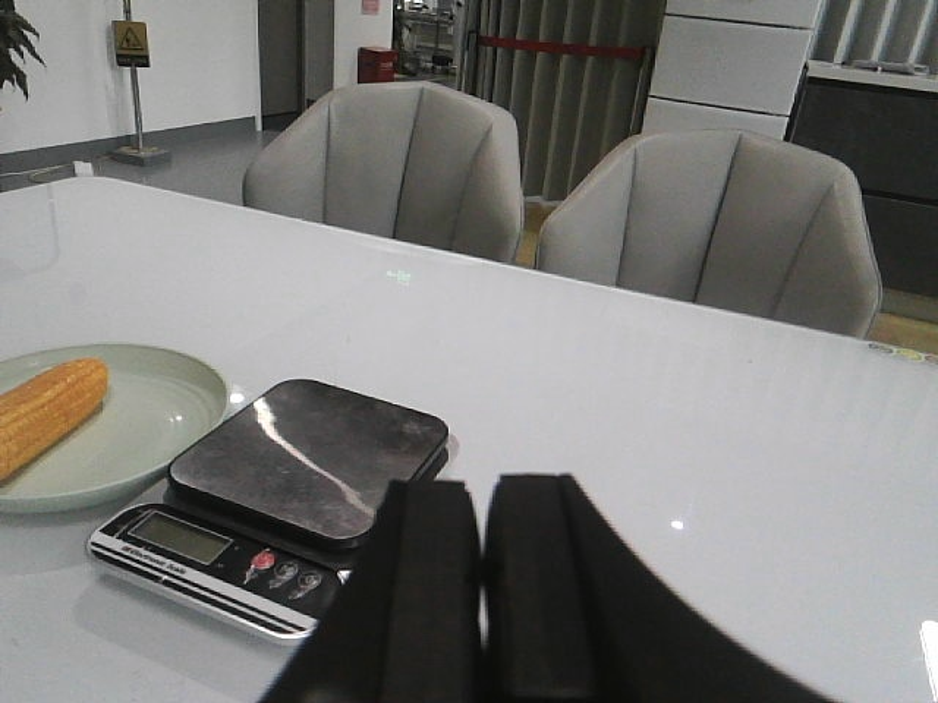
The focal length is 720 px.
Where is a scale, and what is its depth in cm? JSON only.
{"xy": [255, 523], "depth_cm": 40.9}
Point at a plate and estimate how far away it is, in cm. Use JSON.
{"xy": [164, 399], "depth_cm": 55.3}
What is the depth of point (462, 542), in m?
0.092
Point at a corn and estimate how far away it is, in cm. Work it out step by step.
Location: (44, 409)
Endpoints: (25, 382), (63, 436)
Size in the image = sqrt((63 - 25)^2 + (436 - 382)^2) = 66 px
Real size: about 4.3 cm
Depth = focal length * real size / size in the image = 720 * 4.3 / 66 = 46.9 cm
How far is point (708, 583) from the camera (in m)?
0.445
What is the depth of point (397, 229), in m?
1.289
